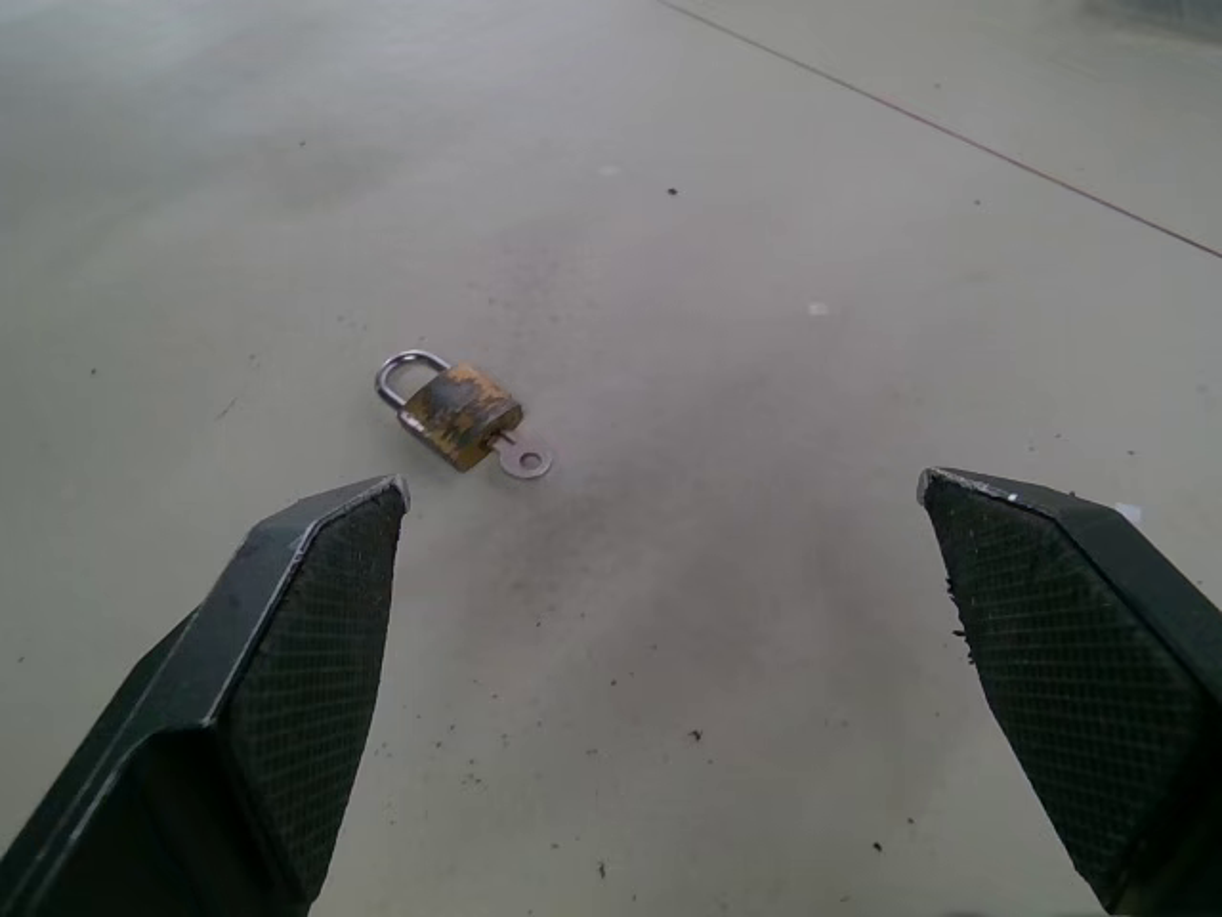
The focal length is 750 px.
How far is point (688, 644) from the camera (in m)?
0.154
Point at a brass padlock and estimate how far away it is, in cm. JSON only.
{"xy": [461, 415], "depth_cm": 19.5}
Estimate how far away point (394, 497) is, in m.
0.097
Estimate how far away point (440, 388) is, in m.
0.199
